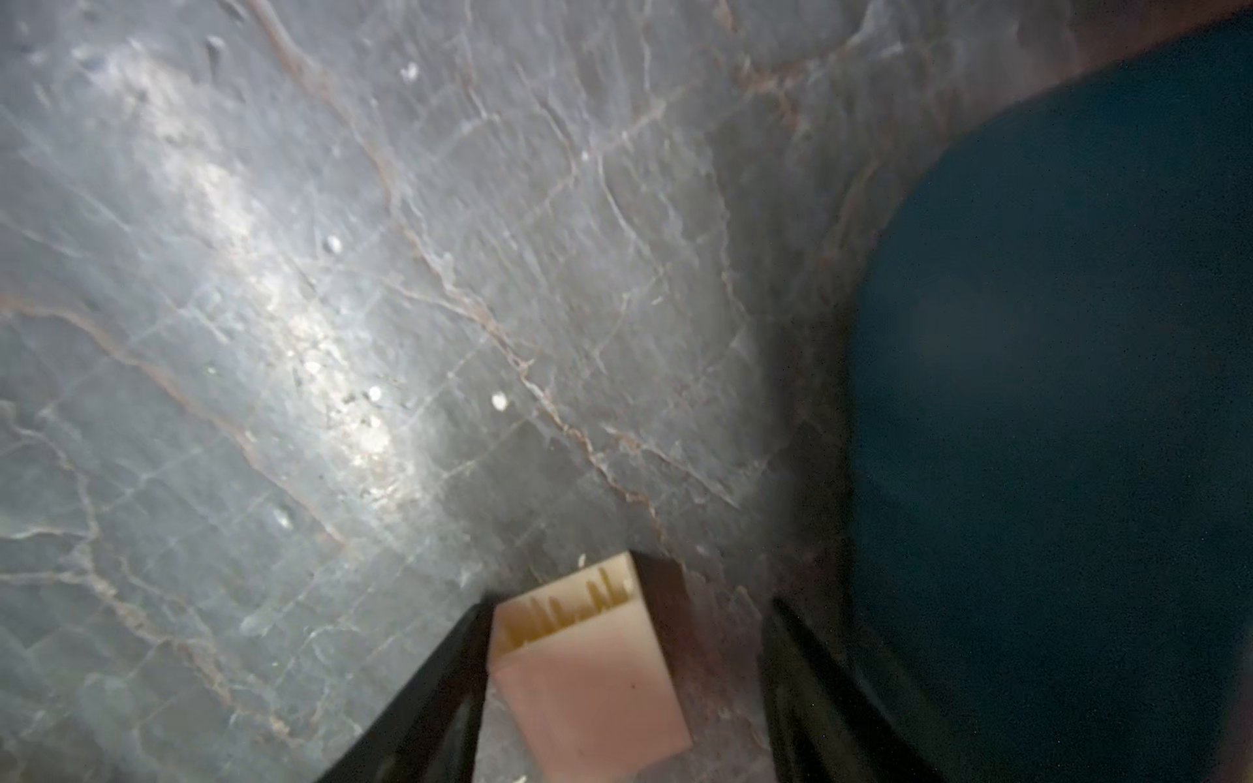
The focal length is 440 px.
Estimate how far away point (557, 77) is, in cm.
7.4
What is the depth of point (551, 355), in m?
0.085
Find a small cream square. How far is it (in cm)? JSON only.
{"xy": [576, 664], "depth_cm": 8.5}
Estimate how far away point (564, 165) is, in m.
0.078
